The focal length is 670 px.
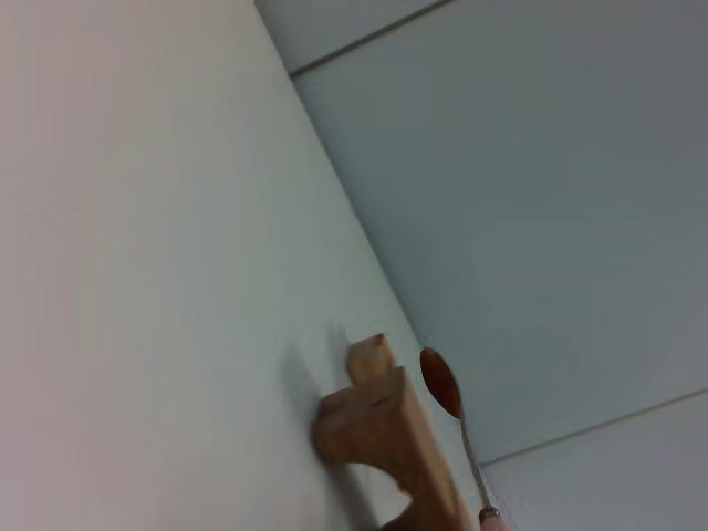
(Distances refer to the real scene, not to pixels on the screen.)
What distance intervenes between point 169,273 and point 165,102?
0.218 feet

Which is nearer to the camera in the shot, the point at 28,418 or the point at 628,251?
the point at 28,418

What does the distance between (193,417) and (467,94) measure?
377 mm

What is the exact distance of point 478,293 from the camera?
545mm

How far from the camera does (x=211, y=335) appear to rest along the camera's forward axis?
162 millimetres

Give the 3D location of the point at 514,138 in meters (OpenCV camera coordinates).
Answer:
(0.120, -0.092, 0.481)

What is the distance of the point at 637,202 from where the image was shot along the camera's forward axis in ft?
1.66

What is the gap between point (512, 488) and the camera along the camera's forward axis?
2.143 ft

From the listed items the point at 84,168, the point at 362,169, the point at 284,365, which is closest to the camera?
the point at 84,168

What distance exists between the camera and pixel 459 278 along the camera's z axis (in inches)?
21.18

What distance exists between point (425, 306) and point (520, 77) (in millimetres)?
192

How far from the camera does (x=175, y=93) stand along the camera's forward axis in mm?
209

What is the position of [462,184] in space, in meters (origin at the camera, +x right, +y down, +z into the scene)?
(0.086, -0.062, 0.498)

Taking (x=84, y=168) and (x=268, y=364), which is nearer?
(x=84, y=168)

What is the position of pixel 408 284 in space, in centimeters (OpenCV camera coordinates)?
(5.0, 1.3, 54.0)

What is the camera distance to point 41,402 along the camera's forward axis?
99mm

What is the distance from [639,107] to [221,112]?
0.34 m

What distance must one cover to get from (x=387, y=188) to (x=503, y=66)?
11.6 centimetres

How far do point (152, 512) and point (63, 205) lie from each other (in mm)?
57

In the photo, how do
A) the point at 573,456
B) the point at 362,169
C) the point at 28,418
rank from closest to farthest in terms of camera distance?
the point at 28,418 < the point at 362,169 < the point at 573,456

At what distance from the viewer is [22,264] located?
0.11m

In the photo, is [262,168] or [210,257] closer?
[210,257]

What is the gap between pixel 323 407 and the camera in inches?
8.38
